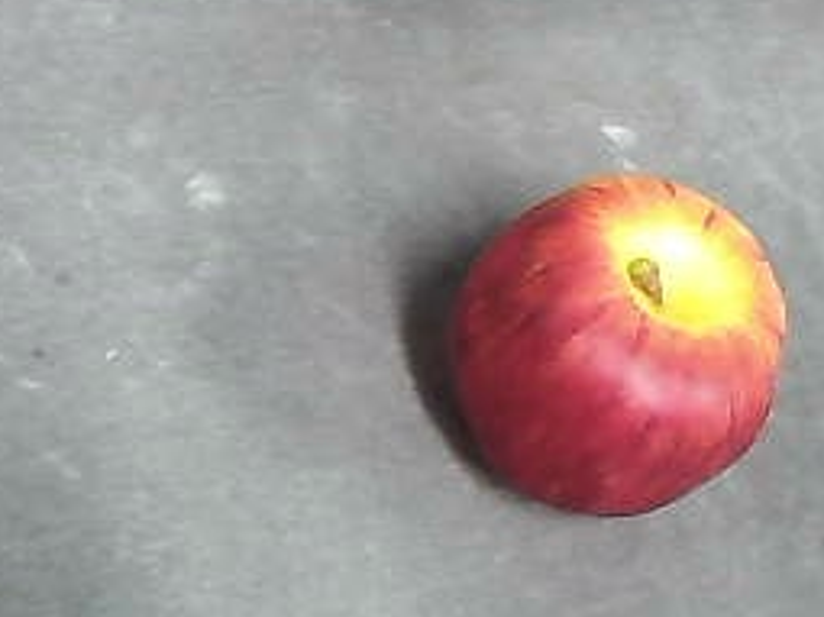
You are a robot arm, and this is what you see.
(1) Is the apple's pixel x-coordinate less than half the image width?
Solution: no
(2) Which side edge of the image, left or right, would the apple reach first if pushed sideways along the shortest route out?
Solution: right
